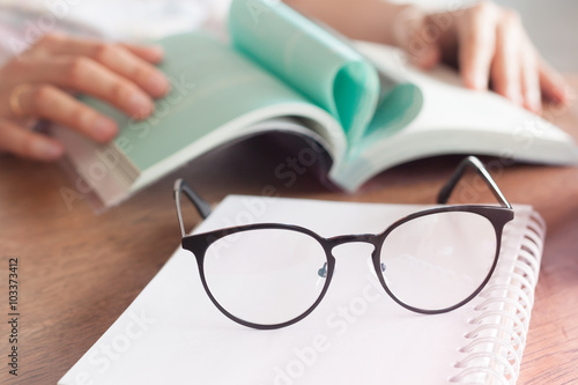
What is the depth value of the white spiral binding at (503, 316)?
34.6 centimetres
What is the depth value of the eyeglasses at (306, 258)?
37.5 centimetres
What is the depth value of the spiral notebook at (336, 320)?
34.6 centimetres
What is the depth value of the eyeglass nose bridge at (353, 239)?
37.0 centimetres
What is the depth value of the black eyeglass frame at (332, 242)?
36.8 centimetres
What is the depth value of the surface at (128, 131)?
47.4 centimetres
